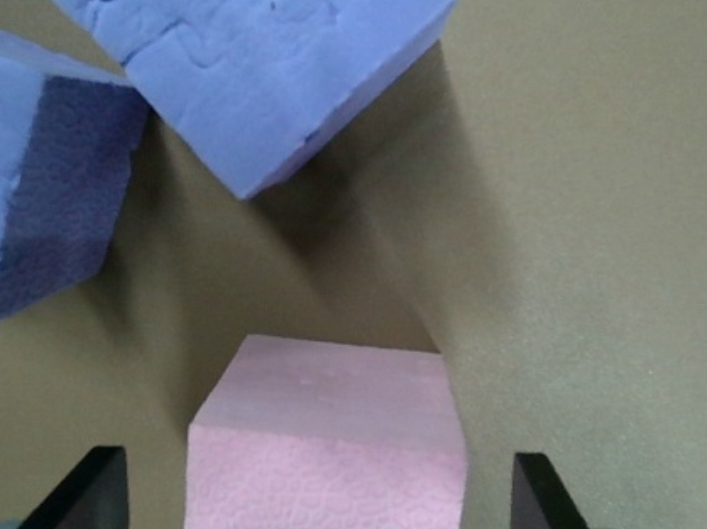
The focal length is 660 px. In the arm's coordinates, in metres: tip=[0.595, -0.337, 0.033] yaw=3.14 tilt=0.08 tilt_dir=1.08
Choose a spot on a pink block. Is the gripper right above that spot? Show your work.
Pink block: pixel (323, 496)
Spot straight below the gripper: (321, 486)
Error right in the image: about 0.003 m
Error up in the image: about 0.011 m
Image right, in the arm's axes = (cos(yaw), sin(yaw)) = (cos(3.14), sin(3.14)) = (-1.000, 0.002)
Image up, in the arm's axes = (-sin(yaw), cos(yaw)) = (-0.002, -1.000)
Move = error right * image right + error up * image up = 0.003 * (-1.000, 0.002) + 0.011 * (-0.002, -1.000) = (-0.003, -0.011) m
New position = tip + move = (0.595, -0.337) + (-0.003, -0.011) = (0.592, -0.348) m
Distance to move = sqrt((-0.003)^2 + (-0.011)^2) = 0.011 m
Lined up (within 0.02 m)? 0.011 < 0.02, so yes
